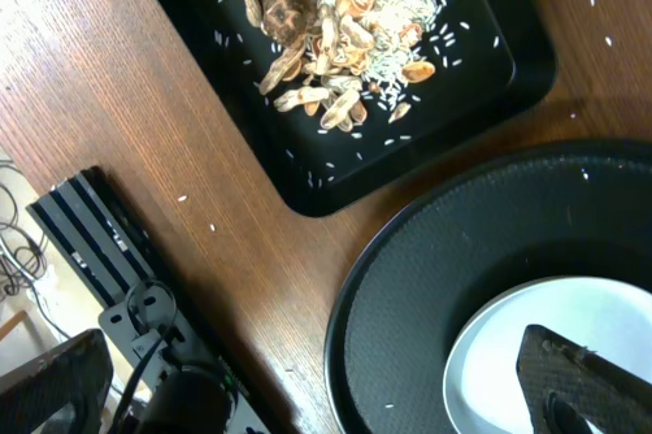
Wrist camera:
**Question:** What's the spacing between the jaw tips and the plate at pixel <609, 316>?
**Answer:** 0.322 metres.

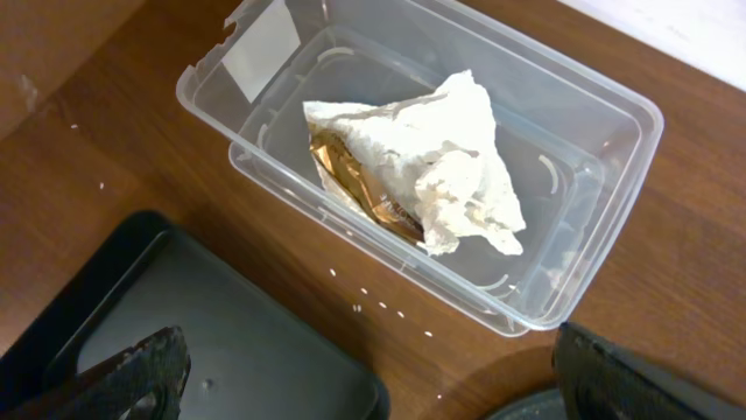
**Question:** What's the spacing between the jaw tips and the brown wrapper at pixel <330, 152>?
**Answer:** 0.266 metres.

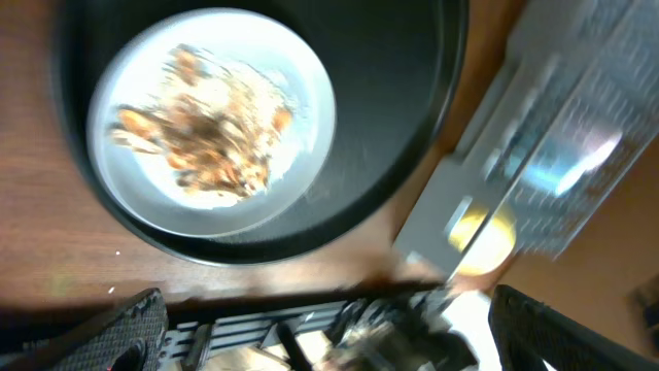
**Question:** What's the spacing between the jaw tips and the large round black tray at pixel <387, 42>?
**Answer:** 0.286 metres.

